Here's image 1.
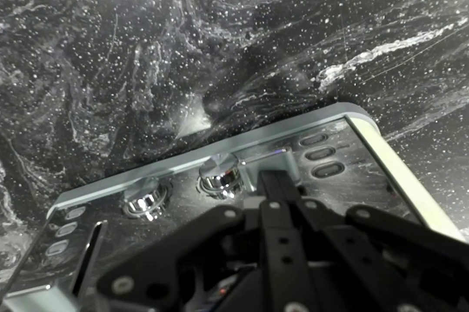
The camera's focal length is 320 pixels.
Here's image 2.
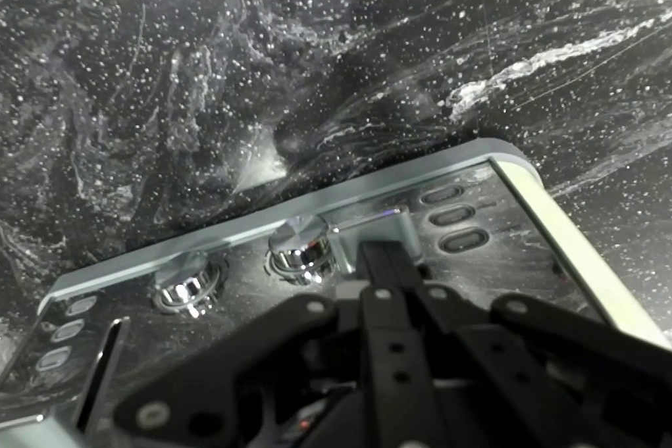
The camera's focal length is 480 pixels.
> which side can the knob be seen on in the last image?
left
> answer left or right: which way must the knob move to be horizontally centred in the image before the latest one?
right
